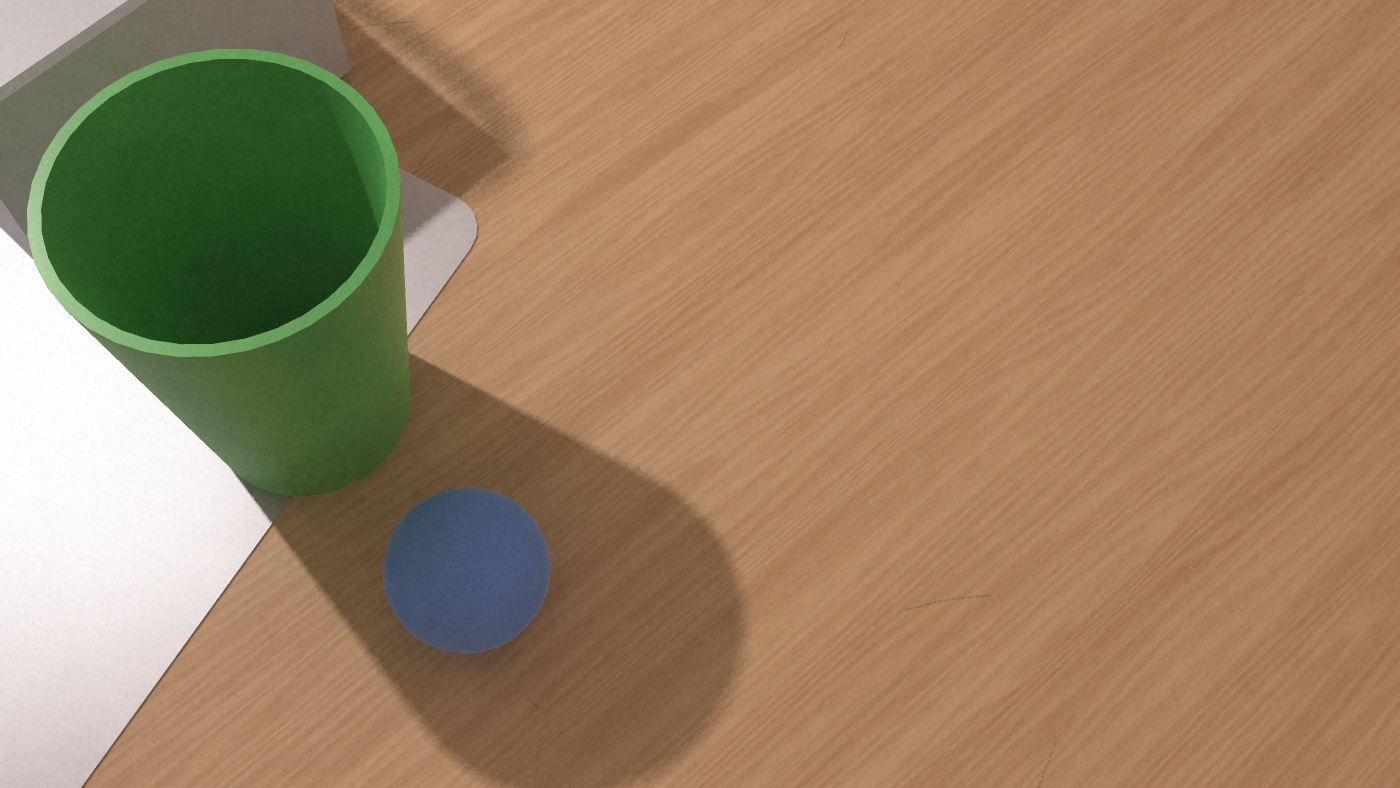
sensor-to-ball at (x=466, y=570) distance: 37 centimetres.
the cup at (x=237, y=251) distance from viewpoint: 40 centimetres.
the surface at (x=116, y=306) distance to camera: 36 centimetres.
